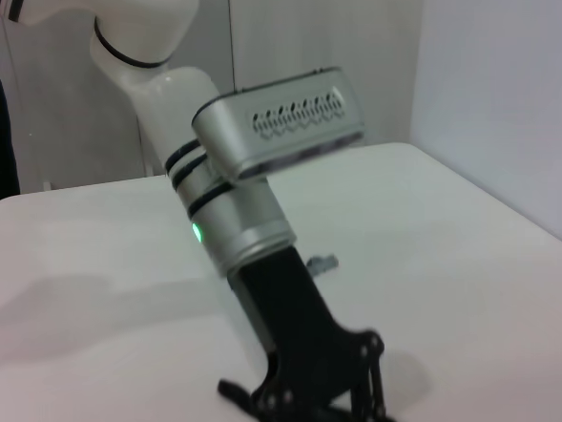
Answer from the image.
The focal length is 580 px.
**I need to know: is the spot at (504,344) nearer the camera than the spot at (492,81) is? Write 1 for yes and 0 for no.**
1

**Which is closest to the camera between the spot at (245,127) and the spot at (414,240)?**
the spot at (245,127)

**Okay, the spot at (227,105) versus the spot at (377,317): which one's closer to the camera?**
the spot at (227,105)

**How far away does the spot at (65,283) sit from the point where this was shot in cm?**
55.6 cm

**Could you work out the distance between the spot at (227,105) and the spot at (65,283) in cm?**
32.3 cm

